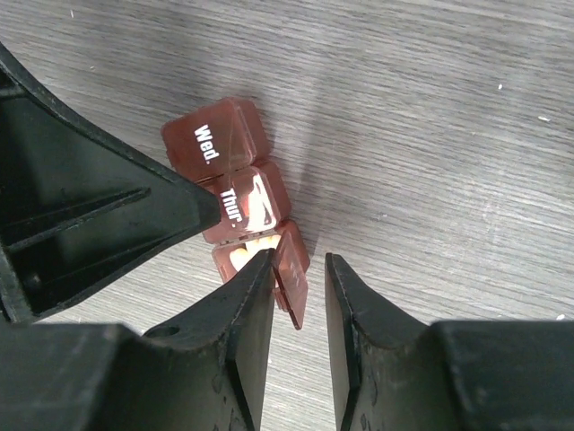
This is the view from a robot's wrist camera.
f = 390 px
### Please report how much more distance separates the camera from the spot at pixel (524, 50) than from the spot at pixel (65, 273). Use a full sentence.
Compared with the spot at pixel (65, 273), the spot at pixel (524, 50) is farther from the lens by 0.8 inches.

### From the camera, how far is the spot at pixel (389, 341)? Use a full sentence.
Along the camera's viewing axis, the spot at pixel (389, 341) is 2.6 inches out.

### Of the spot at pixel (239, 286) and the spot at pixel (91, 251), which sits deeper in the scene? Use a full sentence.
In this photo, of the spot at pixel (239, 286) and the spot at pixel (91, 251), the more distant one is the spot at pixel (91, 251).

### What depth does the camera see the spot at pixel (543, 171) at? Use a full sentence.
The spot at pixel (543, 171) is at a depth of 6.2 inches.

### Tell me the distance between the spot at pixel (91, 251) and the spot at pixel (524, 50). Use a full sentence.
distance from the spot at pixel (91, 251) to the spot at pixel (524, 50) is roughly 6.9 inches

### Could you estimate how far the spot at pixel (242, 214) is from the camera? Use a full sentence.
Looking through the camera, the spot at pixel (242, 214) is about 6.6 inches away.

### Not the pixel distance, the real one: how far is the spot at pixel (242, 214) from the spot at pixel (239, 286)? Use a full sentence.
As the crow flies, the spot at pixel (242, 214) to the spot at pixel (239, 286) is 2.5 inches.

